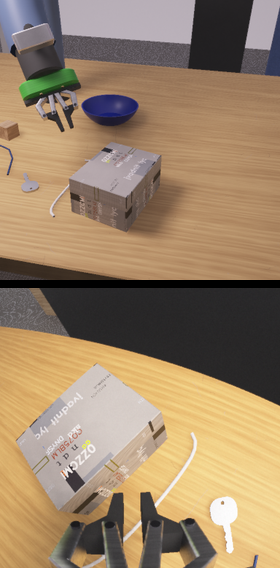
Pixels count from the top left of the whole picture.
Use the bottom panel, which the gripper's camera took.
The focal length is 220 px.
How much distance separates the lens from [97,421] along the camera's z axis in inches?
7.44

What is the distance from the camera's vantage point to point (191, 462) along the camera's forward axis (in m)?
0.220

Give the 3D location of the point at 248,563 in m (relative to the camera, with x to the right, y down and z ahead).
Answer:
(0.106, 0.127, 0.165)

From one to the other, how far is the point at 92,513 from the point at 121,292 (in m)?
0.660

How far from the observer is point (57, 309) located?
863mm

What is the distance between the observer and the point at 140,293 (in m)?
0.587

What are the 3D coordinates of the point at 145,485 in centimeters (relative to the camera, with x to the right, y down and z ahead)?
(0.6, 5.9, 21.9)

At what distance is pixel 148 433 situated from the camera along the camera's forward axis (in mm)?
190

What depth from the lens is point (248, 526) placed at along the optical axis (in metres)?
0.180

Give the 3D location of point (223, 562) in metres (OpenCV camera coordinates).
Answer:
(0.081, 0.126, 0.171)

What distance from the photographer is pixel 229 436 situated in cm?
22.2

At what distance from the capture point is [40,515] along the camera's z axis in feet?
0.744

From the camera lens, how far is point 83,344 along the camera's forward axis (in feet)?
1.087
